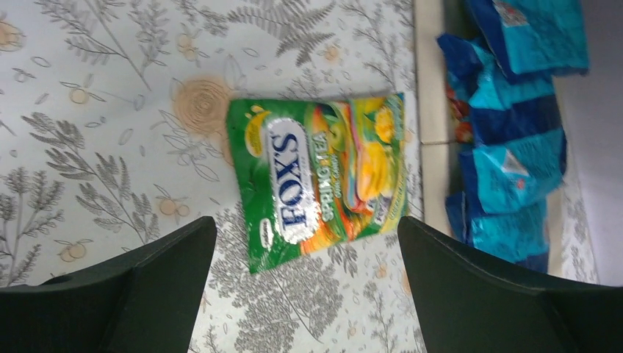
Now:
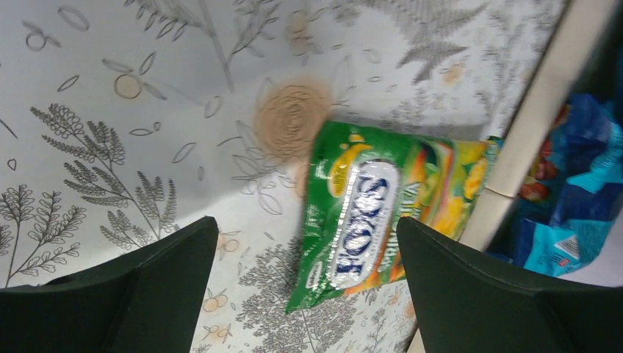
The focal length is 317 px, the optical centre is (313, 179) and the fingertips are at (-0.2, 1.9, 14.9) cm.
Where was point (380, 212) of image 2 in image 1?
[299, 162]
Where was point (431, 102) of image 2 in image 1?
[322, 77]
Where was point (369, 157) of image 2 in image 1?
[271, 119]
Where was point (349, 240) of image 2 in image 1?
[283, 192]
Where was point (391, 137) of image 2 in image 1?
[286, 102]
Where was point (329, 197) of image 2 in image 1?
[252, 158]
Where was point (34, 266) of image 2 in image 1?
[34, 229]
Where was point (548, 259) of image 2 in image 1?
[503, 185]
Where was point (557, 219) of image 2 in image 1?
[480, 140]
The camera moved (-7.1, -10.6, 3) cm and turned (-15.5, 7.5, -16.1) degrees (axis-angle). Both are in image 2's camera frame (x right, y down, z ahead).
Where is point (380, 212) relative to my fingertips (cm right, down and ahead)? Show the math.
Match in image 1: (299, 162)
Lens distortion: small
Corrected for the turn = (299, 162) rotated by (15.5, -7.5, 16.1) degrees = (274, 63)
Disparity in y = 63 - 212 = -149 px
Pixels from centre = 63 - 179 = -116 px
Depth = (focal length * move down - pixels from centre * move ahead) / disparity = (317 * (-10.6) - (-116) * 3) / (-149) = (-3360.2 - (-348)) / (-149) = -3012.2 / (-149) = 20.2 cm
Right of the camera = (x - centre x) * depth / focal length = (380 - 313) * 20.2 / 317 = 4.3 cm
Down from the camera = (y - centre y) * depth / focal length = (212 - 179) * 20.2 / 317 = 2.1 cm
Offset = (right, down, depth) - fingertips = (4.3, 2.1, 20.2) - (-0.2, 1.9, 14.9) = (4.5, 0.2, 5.3) cm
If I closed now, would that point be between the fingertips? no
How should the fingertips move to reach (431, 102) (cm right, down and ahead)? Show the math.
Match in image 1: (322, 77)
Lens distortion: small
Corrected for the turn = (322, 77) rotated by (15.5, -7.5, 16.1) degrees = (324, -27)
Disparity in y = -27 - 102 = -129 px
Pixels from centre = -27 - 179 = -206 px
Depth = (focal length * move down - pixels from centre * move ahead) / disparity = (317 * (-10.6) - (-206) * 3) / (-129) = (-3360.2 - (-618)) / (-129) = -2742.2 / (-129) = 21.3 cm
Right of the camera = (x - centre x) * depth / focal length = (431 - 313) * 21.3 / 317 = 7.9 cm
Down from the camera = (y - centre y) * depth / focal length = (102 - 179) * 21.3 / 317 = -5.2 cm
Offset = (right, down, depth) - fingertips = (7.9, -5.2, 21.3) - (-0.2, 1.9, 14.9) = (8.1, -7.1, 6.4) cm
If I closed now, would that point be between the fingertips? no
